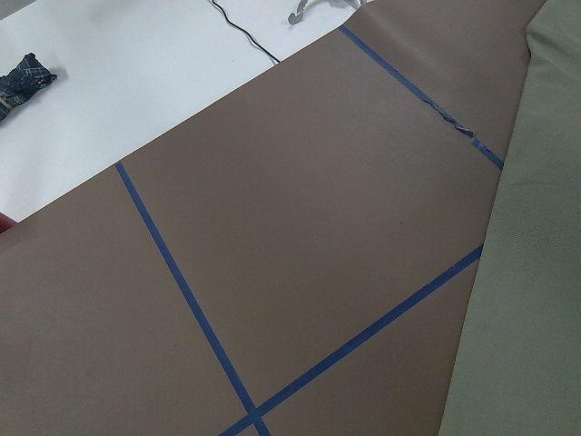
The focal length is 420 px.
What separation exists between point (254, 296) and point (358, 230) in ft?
0.479

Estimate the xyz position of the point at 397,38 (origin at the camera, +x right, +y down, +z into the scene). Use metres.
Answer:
(0.159, -0.272, 0.631)

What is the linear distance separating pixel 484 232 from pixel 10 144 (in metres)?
0.843

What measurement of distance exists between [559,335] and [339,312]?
0.222 metres

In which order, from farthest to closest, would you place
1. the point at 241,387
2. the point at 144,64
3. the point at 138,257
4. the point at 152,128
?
the point at 144,64, the point at 152,128, the point at 138,257, the point at 241,387

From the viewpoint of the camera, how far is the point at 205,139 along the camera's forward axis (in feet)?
1.990

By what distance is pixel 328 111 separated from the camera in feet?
1.947

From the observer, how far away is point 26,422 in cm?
47.1

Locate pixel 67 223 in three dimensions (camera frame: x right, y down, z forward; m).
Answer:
(-0.308, 0.005, 0.581)

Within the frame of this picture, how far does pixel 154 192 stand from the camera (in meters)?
0.581

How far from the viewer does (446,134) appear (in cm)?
54.6

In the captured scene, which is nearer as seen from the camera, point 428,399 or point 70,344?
point 428,399

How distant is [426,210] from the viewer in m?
0.505

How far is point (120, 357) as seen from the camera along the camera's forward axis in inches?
19.17

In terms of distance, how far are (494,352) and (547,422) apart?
0.074 metres

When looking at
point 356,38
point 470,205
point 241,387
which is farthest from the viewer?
point 356,38

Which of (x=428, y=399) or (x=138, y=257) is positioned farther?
(x=138, y=257)

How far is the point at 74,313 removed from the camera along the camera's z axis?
52.1cm

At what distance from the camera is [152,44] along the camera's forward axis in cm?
87.1

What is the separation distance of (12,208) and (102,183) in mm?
258

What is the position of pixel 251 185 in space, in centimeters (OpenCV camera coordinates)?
(-5.3, -4.6, 56.1)

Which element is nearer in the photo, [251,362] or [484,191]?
[251,362]

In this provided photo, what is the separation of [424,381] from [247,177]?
0.325 m
